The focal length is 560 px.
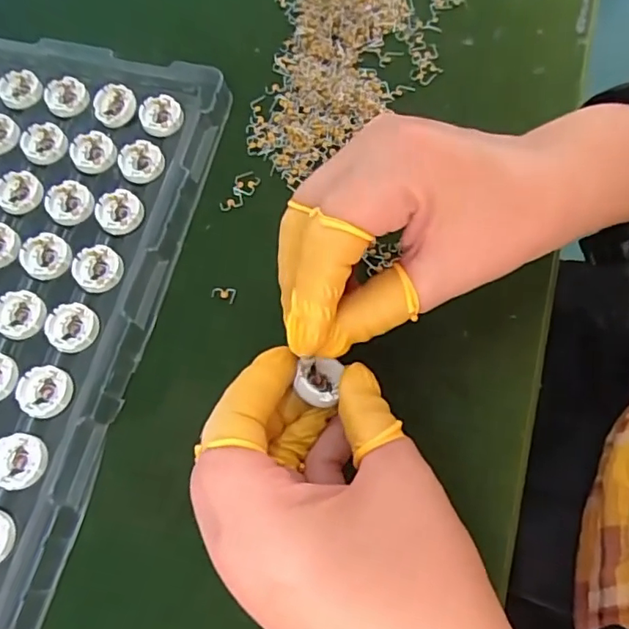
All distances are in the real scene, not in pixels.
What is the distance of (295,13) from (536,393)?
261 millimetres

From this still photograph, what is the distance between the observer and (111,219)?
0.28 m

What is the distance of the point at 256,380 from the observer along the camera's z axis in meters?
0.20

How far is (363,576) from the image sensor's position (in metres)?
0.15

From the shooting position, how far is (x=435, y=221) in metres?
0.19

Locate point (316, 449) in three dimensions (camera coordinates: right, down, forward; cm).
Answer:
(0.1, 5.3, 22.0)

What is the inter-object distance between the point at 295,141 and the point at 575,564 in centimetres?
26.9

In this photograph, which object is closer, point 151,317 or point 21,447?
point 21,447

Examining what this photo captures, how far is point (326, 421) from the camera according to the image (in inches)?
8.79

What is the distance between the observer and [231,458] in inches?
6.79

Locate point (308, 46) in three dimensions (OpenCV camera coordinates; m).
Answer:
(-0.004, -0.156, 0.326)

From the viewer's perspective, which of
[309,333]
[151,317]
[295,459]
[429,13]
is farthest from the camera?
[429,13]

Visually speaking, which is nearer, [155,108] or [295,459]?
[295,459]

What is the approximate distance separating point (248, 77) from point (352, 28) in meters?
0.07

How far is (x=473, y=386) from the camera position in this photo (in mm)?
256

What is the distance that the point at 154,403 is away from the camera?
10.26 inches

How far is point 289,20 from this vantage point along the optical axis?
1.120 feet

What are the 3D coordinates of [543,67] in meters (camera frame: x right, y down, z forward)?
(0.132, -0.142, 0.321)

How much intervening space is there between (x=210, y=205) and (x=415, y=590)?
21.1 centimetres

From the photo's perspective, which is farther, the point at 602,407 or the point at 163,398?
the point at 602,407

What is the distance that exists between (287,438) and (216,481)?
0.05 m

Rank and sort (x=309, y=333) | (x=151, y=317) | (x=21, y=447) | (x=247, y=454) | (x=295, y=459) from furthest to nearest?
1. (x=151, y=317)
2. (x=21, y=447)
3. (x=295, y=459)
4. (x=309, y=333)
5. (x=247, y=454)

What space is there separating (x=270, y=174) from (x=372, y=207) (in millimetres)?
136
